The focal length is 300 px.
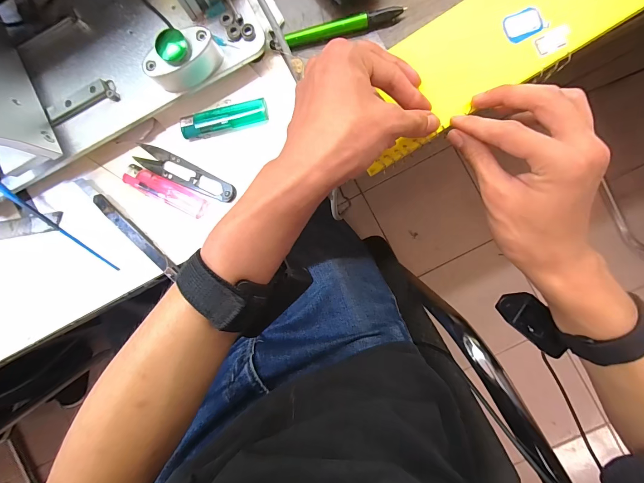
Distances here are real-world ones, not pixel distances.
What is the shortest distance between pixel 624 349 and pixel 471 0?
0.290 m

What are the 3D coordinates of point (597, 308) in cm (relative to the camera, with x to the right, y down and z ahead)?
(20.0, 4.9, 22.1)

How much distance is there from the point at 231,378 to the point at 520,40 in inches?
16.86

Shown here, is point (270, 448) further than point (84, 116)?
Yes

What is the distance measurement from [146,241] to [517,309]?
347mm

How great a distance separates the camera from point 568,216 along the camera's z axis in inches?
7.94

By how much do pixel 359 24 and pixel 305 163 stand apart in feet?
0.540

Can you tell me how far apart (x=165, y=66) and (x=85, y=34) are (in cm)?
9.9

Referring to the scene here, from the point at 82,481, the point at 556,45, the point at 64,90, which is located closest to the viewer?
the point at 82,481

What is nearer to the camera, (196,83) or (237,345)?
(196,83)

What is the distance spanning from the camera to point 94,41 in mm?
263

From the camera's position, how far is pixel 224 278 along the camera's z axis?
0.180 metres

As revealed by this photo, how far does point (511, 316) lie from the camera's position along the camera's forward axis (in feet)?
0.931

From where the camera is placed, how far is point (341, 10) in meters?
0.265

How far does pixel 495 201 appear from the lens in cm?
22.3

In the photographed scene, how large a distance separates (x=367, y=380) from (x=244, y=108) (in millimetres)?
317

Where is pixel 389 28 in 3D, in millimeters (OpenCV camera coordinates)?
(59, -186, 265)

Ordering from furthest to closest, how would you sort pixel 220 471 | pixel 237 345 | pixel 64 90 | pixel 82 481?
pixel 237 345
pixel 220 471
pixel 64 90
pixel 82 481

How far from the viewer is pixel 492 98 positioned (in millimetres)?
225

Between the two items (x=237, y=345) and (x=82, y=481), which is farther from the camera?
(x=237, y=345)

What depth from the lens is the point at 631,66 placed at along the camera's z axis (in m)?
0.784

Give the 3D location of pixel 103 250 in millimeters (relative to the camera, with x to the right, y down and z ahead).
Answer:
(-338, 14, 468)

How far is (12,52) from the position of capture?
0.254 meters
